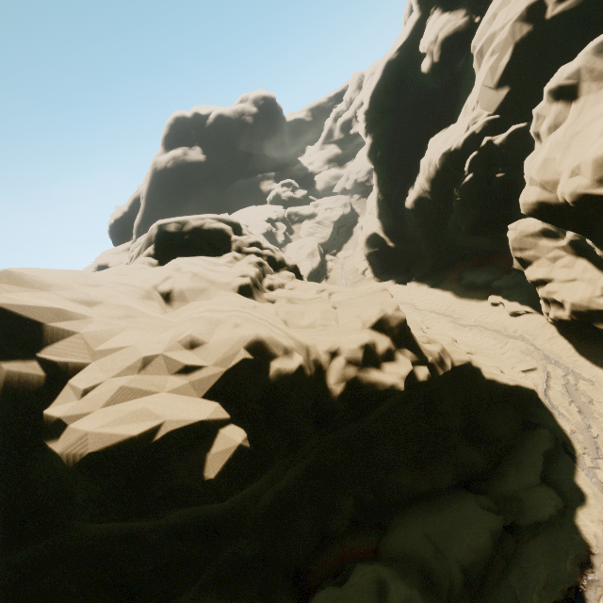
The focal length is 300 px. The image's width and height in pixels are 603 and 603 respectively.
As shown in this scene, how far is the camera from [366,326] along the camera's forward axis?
841cm

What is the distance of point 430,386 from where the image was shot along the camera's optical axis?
29.2ft

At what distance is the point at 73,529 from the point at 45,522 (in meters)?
0.72

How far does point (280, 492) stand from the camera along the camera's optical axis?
8938mm

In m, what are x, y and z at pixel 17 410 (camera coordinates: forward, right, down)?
(4.04, -3.81, 1.46)

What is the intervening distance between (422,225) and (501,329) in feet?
41.1

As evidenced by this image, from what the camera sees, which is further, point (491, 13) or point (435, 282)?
point (435, 282)

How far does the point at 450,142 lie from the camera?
66.0 feet

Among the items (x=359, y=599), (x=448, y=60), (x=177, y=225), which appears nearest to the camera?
(x=359, y=599)

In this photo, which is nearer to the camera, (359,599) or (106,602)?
(106,602)

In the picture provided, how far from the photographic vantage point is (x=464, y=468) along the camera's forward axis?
30.6 feet

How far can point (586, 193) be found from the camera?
7867 mm

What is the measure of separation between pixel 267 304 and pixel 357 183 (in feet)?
209

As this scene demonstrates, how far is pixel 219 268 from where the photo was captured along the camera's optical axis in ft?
31.1

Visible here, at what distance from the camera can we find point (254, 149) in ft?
260

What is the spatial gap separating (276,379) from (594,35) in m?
21.2

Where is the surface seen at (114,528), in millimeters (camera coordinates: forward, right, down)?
(5012, -3109, 3767)

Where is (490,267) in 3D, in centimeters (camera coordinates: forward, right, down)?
(2386, 1495, -272)

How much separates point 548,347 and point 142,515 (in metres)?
17.8

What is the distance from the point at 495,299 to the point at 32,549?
23212 millimetres

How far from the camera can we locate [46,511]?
4.02 meters

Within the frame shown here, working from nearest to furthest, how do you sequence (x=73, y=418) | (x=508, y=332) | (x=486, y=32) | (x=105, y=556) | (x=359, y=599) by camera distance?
1. (x=73, y=418)
2. (x=105, y=556)
3. (x=359, y=599)
4. (x=508, y=332)
5. (x=486, y=32)

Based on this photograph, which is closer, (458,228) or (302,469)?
(302,469)
